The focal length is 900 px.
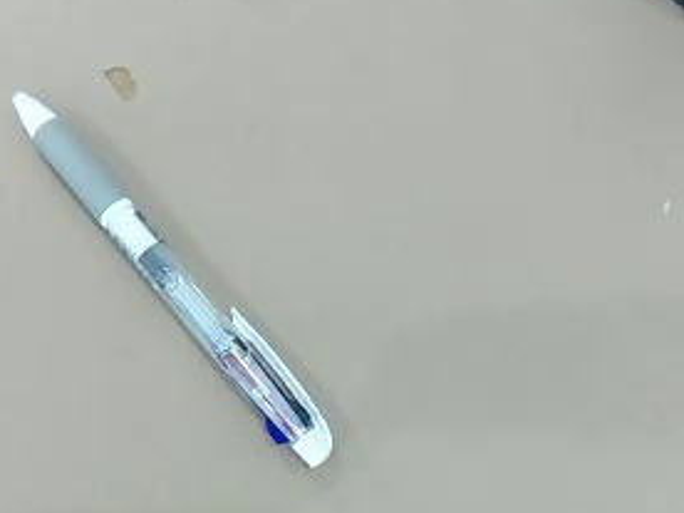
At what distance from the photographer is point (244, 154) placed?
0.261m

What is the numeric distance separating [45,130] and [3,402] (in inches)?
3.20

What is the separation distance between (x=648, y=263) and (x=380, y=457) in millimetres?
98

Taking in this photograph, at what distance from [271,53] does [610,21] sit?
0.110 meters

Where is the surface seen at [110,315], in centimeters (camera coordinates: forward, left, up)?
(24.7, 6.5, -1.6)

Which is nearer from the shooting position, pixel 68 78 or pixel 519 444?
pixel 519 444

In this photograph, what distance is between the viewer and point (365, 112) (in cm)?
26.6

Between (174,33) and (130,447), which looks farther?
(174,33)

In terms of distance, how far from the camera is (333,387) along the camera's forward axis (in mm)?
245

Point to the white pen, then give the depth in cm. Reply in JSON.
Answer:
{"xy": [172, 276], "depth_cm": 24.3}

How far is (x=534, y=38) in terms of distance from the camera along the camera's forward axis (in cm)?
27.6

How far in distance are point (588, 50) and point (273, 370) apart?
142 millimetres

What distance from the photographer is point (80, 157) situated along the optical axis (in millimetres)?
253

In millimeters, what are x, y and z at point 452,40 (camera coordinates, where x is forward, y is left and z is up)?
(274, -35, 67)

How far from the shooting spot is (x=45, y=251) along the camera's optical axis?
9.89 inches

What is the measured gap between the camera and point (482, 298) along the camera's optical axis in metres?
0.253

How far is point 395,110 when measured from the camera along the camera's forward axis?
267mm
